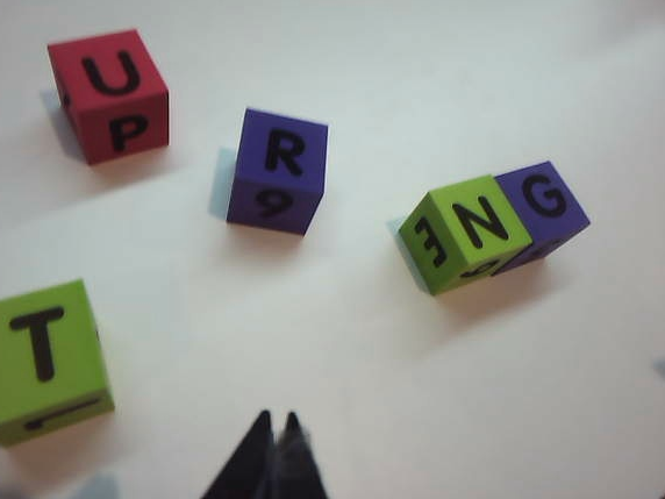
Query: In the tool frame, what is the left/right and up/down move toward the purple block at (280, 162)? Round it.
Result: left: 0.02 metres, down: 0.04 metres
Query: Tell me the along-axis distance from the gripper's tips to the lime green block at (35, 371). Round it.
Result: 0.09 metres
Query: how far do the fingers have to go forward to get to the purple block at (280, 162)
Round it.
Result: 0.21 metres
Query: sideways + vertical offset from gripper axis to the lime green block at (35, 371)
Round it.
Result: left: 0.11 metres, down: 0.08 metres
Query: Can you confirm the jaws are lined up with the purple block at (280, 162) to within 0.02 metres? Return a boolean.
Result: false
